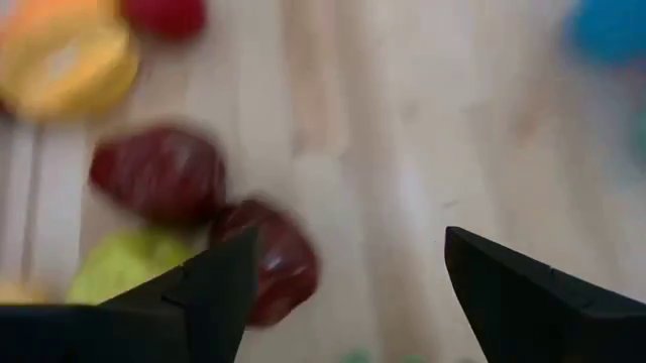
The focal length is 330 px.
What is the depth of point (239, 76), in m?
0.299
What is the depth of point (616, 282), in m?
0.247
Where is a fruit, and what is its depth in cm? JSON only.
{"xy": [288, 275], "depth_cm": 18.6}
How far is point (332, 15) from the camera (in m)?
0.317
